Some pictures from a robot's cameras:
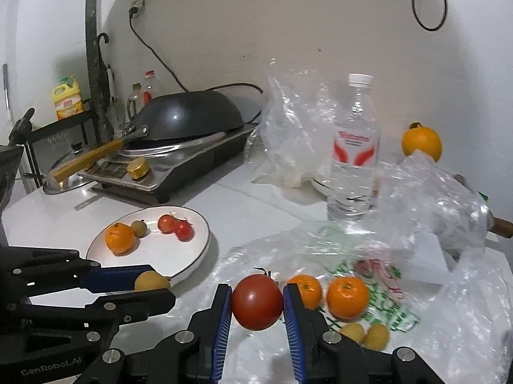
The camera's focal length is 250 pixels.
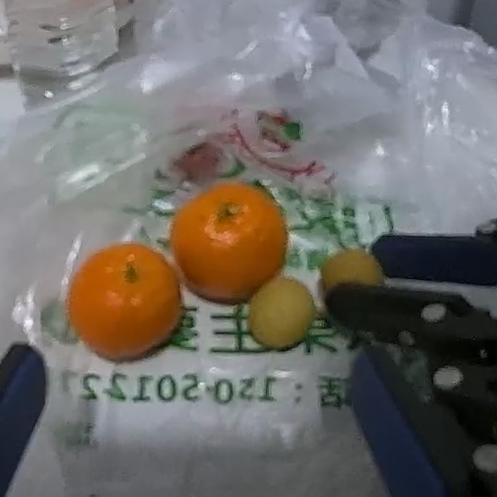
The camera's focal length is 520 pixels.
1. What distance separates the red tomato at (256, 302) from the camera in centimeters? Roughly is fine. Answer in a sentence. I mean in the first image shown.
The depth at the red tomato at (256, 302) is 11 centimetres.
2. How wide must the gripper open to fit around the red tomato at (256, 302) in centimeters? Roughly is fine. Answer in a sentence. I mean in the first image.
The red tomato at (256, 302) has a width of 3 centimetres.
